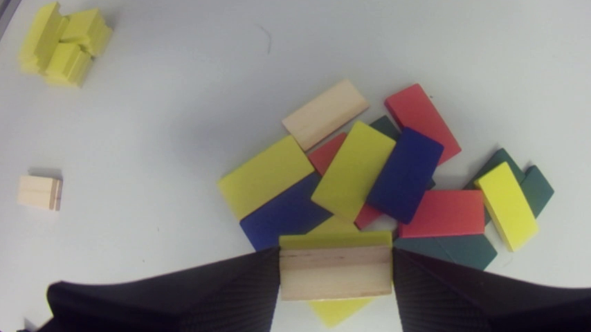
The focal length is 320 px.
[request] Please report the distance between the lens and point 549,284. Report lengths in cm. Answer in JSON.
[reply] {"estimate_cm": 12.6}
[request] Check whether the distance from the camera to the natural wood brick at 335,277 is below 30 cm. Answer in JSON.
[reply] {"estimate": true}
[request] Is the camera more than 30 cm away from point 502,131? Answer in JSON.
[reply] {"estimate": false}
